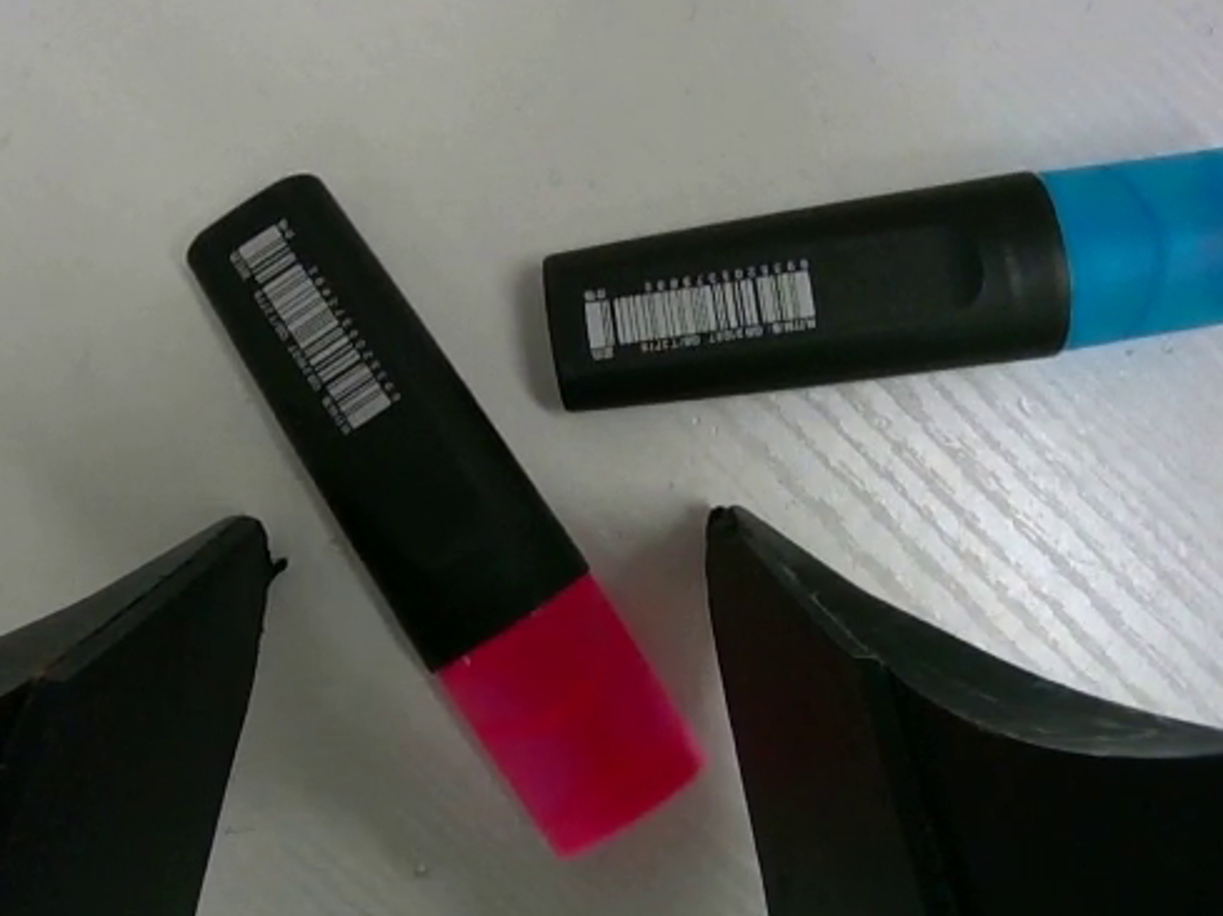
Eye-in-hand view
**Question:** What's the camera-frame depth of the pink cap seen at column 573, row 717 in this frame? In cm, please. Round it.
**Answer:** approx. 14 cm

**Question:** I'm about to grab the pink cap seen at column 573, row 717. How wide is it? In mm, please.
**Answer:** approx. 25 mm

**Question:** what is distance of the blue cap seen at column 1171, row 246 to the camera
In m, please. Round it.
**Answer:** approx. 0.13 m

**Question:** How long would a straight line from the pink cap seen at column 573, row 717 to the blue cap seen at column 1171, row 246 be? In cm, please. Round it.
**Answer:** approx. 10 cm

